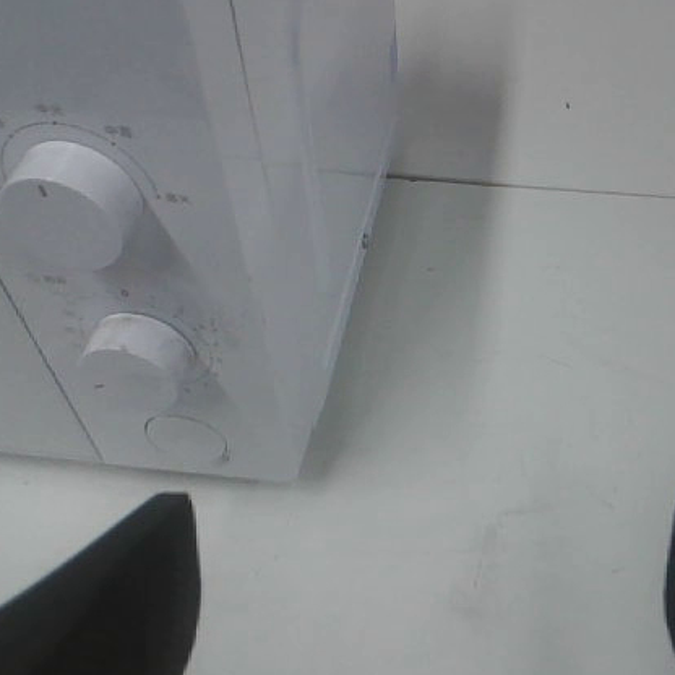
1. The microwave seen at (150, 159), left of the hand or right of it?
Left for the microwave seen at (150, 159).
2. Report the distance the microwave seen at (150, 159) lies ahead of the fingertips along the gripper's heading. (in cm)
About 14.3 centimetres.
